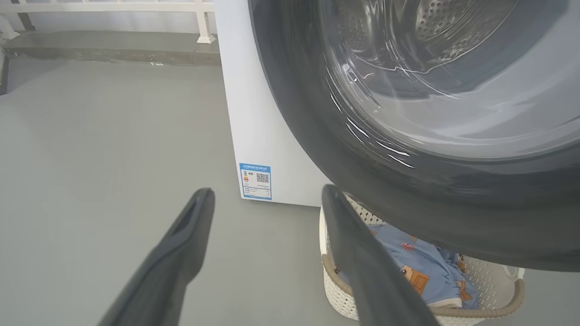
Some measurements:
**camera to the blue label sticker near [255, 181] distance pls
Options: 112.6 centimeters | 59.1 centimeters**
59.1 centimeters

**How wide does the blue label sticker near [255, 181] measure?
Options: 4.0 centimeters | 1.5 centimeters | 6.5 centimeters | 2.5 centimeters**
6.5 centimeters

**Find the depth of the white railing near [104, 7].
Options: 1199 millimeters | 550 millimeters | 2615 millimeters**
1199 millimeters

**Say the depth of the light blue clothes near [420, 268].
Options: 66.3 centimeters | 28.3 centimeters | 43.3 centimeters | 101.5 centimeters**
43.3 centimeters

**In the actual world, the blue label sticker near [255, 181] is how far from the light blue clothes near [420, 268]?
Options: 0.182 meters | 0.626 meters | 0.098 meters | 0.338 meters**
0.338 meters

